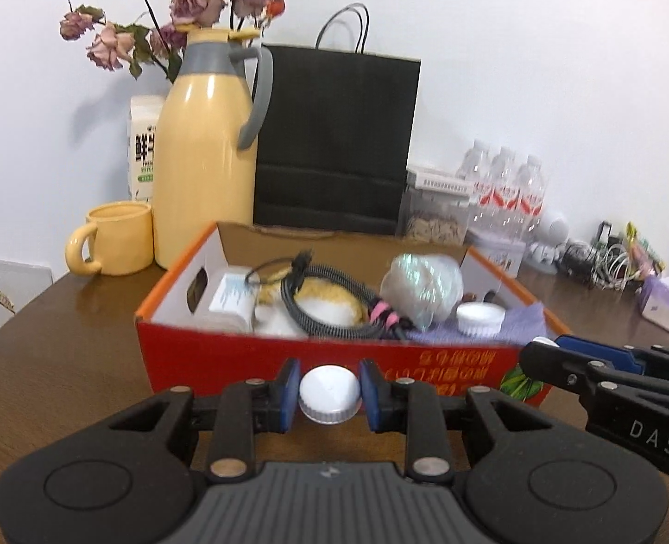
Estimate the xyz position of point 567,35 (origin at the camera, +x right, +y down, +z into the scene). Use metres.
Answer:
(0.516, -0.529, 0.496)

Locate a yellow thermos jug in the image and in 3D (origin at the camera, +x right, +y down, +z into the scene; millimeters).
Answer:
(204,167), at (-151, -122, 369)

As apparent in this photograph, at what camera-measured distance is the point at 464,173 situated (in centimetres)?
61.0

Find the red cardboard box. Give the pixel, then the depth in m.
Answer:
(241,366), 0.202 m

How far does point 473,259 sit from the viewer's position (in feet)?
1.358

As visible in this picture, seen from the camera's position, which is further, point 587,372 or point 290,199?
point 290,199

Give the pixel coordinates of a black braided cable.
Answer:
(329, 320)

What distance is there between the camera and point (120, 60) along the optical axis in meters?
0.361

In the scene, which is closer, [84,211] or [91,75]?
[91,75]

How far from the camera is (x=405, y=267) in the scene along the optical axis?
10.49 inches

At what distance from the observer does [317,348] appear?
0.199m

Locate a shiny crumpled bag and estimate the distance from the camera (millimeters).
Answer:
[421,285], 261 millimeters

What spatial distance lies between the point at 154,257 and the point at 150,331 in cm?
28.3

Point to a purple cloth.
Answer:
(523,320)

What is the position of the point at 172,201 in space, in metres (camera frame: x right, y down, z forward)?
(-0.196, -0.087, 0.380)

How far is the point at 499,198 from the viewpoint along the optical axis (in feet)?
1.959

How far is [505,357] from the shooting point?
0.220 meters

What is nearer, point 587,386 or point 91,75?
point 587,386

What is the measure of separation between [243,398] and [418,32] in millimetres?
674

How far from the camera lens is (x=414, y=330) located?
271 millimetres

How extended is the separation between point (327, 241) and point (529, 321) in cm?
24.5

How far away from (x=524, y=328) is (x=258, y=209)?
423 mm

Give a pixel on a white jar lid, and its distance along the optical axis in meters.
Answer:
(480, 317), 0.257 meters
